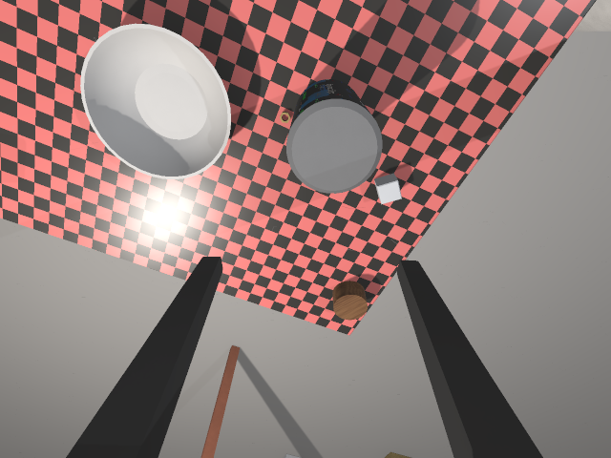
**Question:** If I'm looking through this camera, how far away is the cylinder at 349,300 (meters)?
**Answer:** About 0.416 metres

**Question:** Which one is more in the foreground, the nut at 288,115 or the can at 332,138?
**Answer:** The can

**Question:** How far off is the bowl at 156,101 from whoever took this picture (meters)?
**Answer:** About 0.323 metres

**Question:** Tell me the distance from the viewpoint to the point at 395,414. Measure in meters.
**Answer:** About 2.111 metres

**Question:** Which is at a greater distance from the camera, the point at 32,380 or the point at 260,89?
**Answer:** The point at 32,380

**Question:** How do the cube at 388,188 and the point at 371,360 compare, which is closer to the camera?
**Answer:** The cube at 388,188

